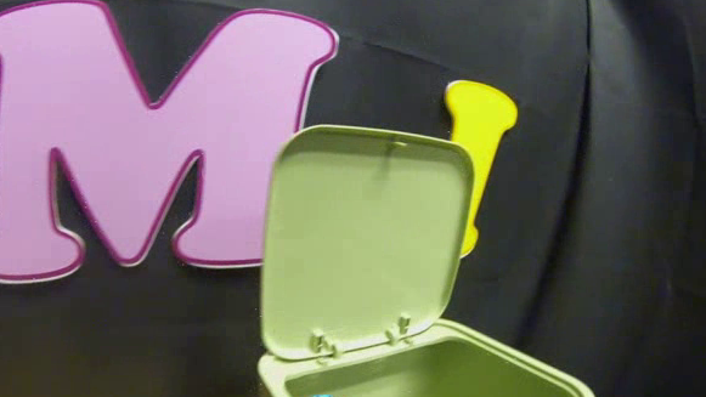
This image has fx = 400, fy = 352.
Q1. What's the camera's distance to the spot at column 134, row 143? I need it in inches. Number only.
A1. 12.9

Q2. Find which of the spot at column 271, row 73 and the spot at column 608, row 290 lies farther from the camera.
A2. spot at column 608, row 290

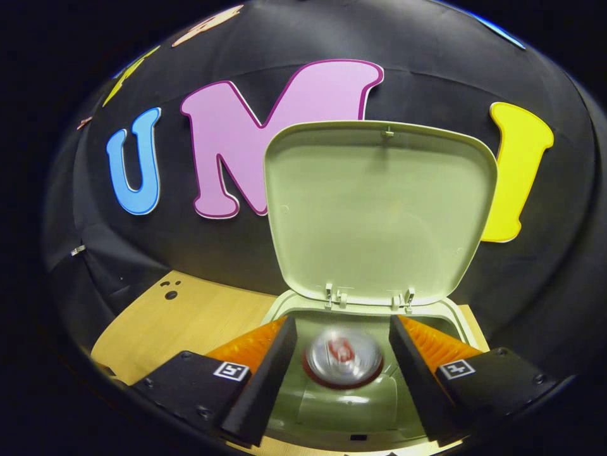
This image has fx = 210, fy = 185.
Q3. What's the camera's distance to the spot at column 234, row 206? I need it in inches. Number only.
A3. 14.2

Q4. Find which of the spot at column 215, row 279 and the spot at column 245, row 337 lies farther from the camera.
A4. spot at column 215, row 279

